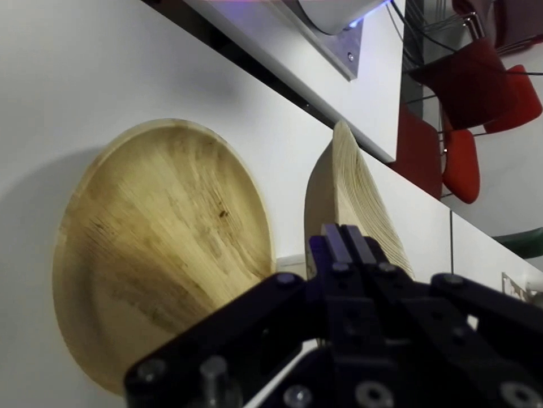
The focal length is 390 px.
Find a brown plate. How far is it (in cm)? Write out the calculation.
Pixel: (163, 251)
Endpoints: (56, 315), (244, 166)
Size in pixels = sqrt((244 - 56)**2 + (315 - 166)**2) = 240 px
Physical size ~ 22.8 cm
Distance = focal length * physical size / size in pixels = 390 * 22.8 / 240 = 37.0 cm
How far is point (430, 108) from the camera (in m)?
2.364
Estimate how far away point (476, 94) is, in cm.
159.0
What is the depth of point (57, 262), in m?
0.289
